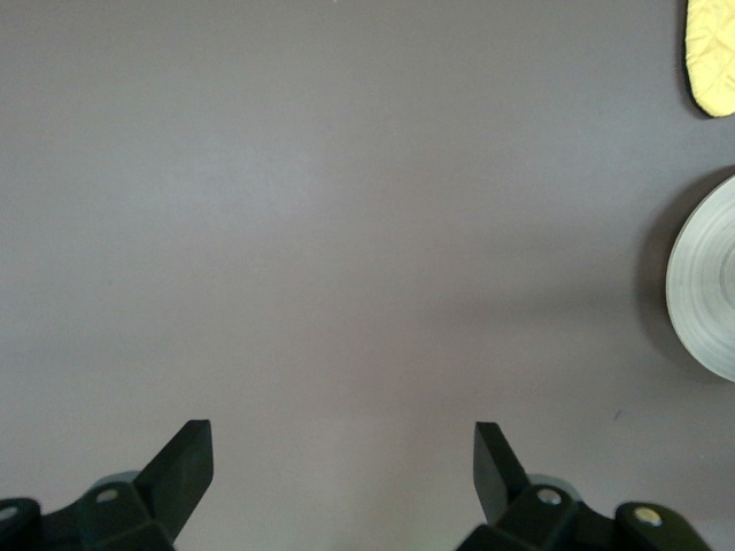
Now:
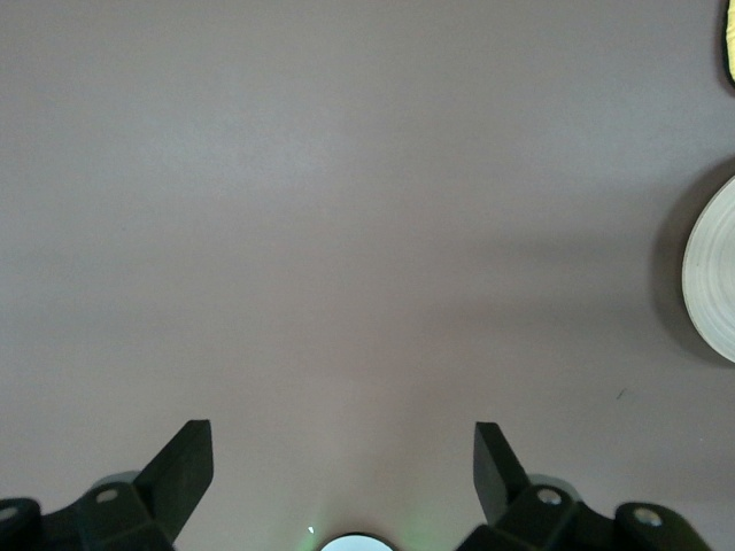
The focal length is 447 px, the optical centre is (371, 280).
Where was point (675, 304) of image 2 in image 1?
[663, 322]
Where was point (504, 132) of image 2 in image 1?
[481, 164]
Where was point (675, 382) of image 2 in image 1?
[670, 400]
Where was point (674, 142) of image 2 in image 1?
[647, 165]
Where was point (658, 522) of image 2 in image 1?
on the gripper
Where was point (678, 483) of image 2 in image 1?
[681, 502]
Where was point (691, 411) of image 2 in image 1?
[688, 428]
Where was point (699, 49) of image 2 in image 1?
[663, 76]
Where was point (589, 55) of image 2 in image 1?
[558, 86]
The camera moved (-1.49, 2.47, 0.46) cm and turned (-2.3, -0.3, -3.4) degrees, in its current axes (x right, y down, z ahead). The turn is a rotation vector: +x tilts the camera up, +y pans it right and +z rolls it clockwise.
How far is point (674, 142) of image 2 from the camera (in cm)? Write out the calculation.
In image 1: (647, 165)
Lens distortion: small
Corrected for the turn = (647, 165) rotated by (2.3, 0.3, 3.4) degrees = (660, 162)
Disparity in y = 162 − 142 = 20 px
Pixels from centre = 162 − 280 = -118 px
Depth = (focal length × move down − pixels from centre × move ahead) / disparity = (447 × 2.47 − (-118) × 0.46) / 20 = (1104.09 − (-54.28)) / 20 = 1158.37 / 20 = 57.9 cm
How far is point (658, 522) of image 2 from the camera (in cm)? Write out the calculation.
In image 1: it moves with the camera, so can't triangulate
Depth ≈ 9.5 cm
